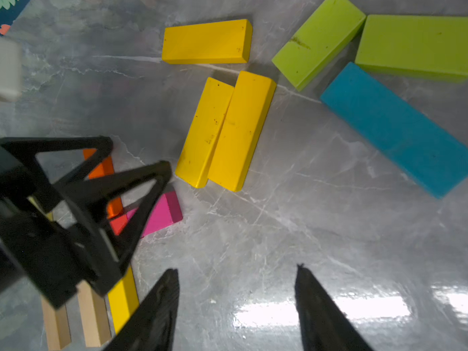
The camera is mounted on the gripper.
Would the green block near x=332, y=26 go between two walls 17 millimeters apart? Format: JSON
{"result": false}
The green block near x=332, y=26 and the yellow plank near x=194, y=162: which of them is farther from the lens? Format: JSON
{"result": "yellow plank"}
